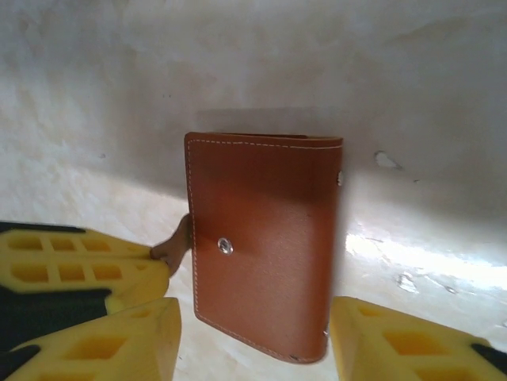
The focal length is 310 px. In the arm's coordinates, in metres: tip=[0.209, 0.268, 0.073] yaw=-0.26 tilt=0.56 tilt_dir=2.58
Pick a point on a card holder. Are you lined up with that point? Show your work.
Card holder: pixel (265, 239)
Going straight down, the gripper lands at: (308, 253)
Offset right in the picture ≈ -0.020 m
Offset up in the picture ≈ 0.002 m
Picture right, in the arm's axes = (cos(yaw), sin(yaw)) = (cos(-0.26), sin(-0.26)) = (0.966, -0.257)
Picture up, in the arm's axes = (-sin(yaw), cos(yaw)) = (0.257, 0.966)
Move = offset right * picture right + offset up * picture up = -0.020 * (0.966, -0.257) + 0.002 * (0.257, 0.966) = (-0.019, 0.007) m
New position = tip + move = (0.209, 0.268) + (-0.019, 0.007) = (0.190, 0.275) m
Distance to move = sqrt((-0.019)^2 + 0.007^2) = 0.02025 m
Lined up (within 0.02 m)? 0.02025 >= 0.02, so no
